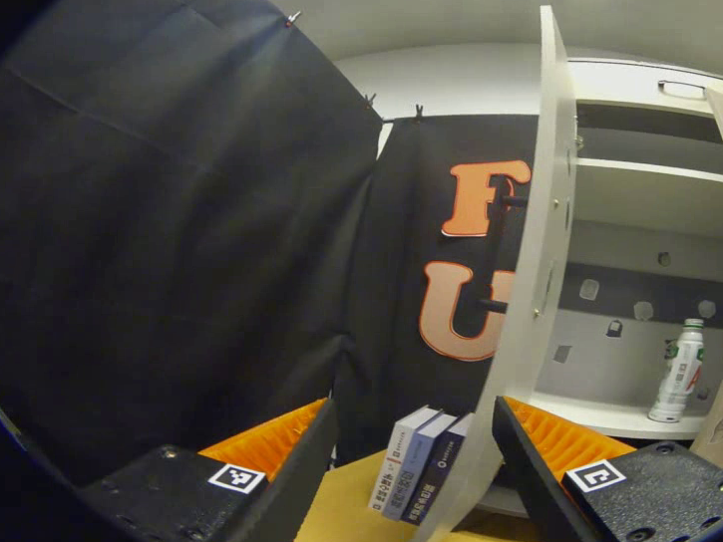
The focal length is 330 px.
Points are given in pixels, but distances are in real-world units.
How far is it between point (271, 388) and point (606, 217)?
921 millimetres

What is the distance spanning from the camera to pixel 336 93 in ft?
2.93

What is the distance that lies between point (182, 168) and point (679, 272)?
3.457 feet

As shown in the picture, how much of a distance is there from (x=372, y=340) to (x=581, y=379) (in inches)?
23.70

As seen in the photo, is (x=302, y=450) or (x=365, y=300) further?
(x=365, y=300)

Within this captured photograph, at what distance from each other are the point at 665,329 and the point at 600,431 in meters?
0.34

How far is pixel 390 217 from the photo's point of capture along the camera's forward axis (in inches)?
40.55

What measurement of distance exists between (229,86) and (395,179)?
67.4 centimetres

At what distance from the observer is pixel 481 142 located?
95.3cm

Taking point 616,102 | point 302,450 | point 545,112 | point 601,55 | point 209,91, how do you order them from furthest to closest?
point 601,55 > point 209,91 > point 616,102 > point 545,112 > point 302,450

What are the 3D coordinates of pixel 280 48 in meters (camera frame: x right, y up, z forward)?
(-0.254, 0.663, 0.641)

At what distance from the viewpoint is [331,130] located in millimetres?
896

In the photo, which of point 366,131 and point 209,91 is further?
point 366,131

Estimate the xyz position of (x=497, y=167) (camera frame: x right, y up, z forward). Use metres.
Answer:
(0.427, 0.376, 0.903)

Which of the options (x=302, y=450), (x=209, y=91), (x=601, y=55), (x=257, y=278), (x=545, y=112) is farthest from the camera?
(x=601, y=55)

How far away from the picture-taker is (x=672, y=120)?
0.29m

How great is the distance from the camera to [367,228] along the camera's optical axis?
1.03 metres

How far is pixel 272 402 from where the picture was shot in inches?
29.68

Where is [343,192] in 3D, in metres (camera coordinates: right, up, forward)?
(-0.062, 0.278, 0.979)

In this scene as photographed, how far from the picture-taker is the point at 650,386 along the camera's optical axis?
0.41 metres

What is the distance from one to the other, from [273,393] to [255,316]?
0.24 metres

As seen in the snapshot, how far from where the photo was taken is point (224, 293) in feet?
2.12
